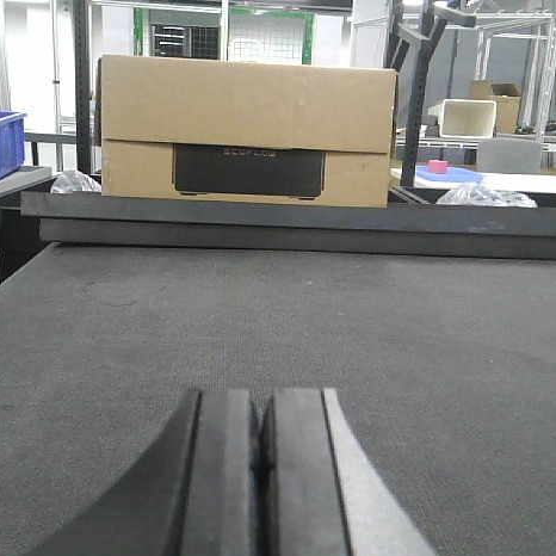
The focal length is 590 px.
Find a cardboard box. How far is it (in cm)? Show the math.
Location: (246, 133)
Edges: (98, 124), (390, 139)
Apparent size = sqrt((390 - 98)^2 + (139 - 124)^2) = 292 px
Real size: about 46.9 cm
Distance = focal length * real size / apparent size = 590 * 46.9 / 292 = 94.8 cm
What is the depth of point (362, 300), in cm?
71.7
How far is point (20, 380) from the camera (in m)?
0.491
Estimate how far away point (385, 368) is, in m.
0.532
